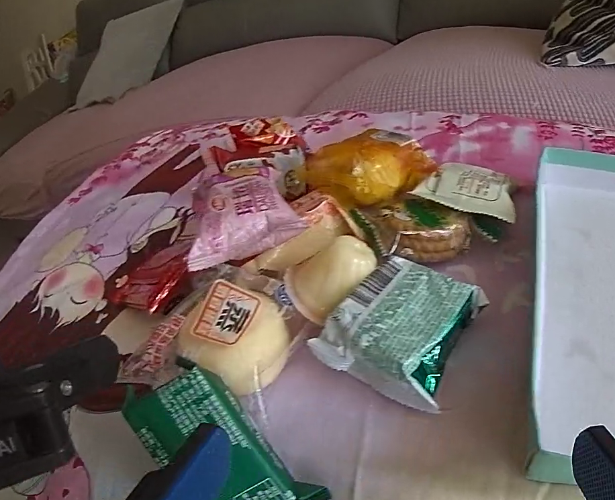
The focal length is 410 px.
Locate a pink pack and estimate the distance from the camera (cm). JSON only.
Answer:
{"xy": [240, 215], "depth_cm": 21.9}

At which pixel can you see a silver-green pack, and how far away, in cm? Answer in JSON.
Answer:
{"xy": [405, 333], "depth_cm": 17.2}

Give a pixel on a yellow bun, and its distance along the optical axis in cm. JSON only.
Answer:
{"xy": [232, 338], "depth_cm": 18.3}

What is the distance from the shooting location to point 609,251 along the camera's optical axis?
0.20m

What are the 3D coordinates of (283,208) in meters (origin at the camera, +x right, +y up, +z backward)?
(-0.013, 0.023, -0.224)

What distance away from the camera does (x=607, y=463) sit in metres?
0.07

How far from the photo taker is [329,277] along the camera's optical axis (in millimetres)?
205

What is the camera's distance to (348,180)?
0.840ft

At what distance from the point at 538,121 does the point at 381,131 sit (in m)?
0.19

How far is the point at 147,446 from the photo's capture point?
140 millimetres

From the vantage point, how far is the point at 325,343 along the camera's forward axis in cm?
19.3

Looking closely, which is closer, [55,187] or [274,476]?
[274,476]

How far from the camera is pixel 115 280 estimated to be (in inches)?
12.74

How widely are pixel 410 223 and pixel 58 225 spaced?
41.1cm

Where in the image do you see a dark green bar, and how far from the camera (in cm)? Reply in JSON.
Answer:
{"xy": [254, 470], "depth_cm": 13.9}

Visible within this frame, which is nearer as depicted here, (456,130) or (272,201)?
(272,201)

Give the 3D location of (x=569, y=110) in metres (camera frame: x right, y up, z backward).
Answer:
(0.278, 0.168, -0.375)

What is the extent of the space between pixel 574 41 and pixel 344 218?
456mm

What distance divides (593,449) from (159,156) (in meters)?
0.52

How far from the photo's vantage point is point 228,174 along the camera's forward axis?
263 millimetres

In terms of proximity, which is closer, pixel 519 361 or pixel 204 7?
pixel 519 361

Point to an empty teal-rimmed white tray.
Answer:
(532, 341)
